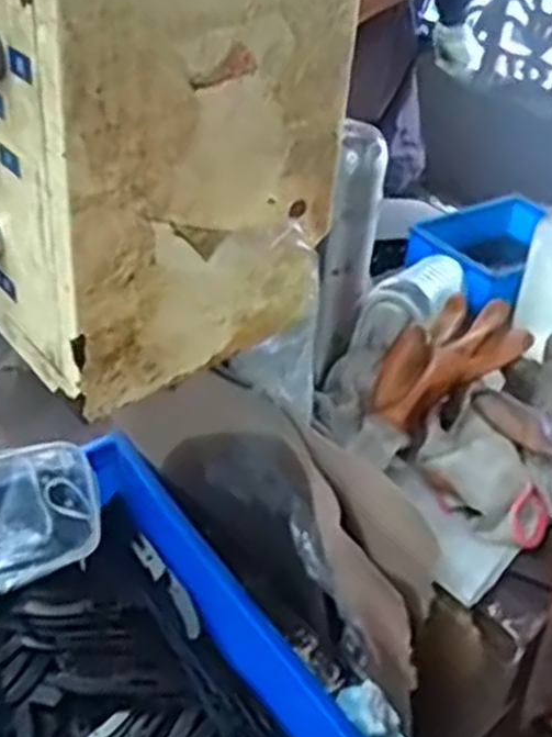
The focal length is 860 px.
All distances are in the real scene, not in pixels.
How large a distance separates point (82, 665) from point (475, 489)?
1.277 ft

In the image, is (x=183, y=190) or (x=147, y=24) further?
(x=183, y=190)

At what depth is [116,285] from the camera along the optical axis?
0.492 meters

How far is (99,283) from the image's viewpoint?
481 millimetres

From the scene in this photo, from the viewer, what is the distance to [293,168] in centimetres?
53.7

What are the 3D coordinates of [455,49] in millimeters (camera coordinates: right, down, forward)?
(363, -640, 1682)

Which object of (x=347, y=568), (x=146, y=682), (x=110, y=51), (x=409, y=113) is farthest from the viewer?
(x=409, y=113)

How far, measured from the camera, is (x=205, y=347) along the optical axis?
57.4 centimetres

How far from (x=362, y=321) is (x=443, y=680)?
280 mm

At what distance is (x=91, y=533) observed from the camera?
838 millimetres

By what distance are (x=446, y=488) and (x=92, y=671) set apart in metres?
0.361

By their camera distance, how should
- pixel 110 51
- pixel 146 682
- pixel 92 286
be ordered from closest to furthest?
1. pixel 110 51
2. pixel 92 286
3. pixel 146 682

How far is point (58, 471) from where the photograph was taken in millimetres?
833

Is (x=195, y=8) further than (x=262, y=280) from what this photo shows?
No

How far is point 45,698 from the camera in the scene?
771 mm

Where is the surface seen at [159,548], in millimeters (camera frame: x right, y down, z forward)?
(-116, 175, 886)

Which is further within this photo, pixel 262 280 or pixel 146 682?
pixel 146 682

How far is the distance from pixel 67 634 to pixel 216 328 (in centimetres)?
39.3

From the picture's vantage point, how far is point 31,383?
220.5 centimetres

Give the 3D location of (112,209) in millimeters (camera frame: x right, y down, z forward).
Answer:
(-89, -86, 459)

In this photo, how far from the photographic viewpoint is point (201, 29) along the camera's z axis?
43.2 cm

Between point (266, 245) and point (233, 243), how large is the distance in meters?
0.025

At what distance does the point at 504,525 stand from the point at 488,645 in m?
0.088
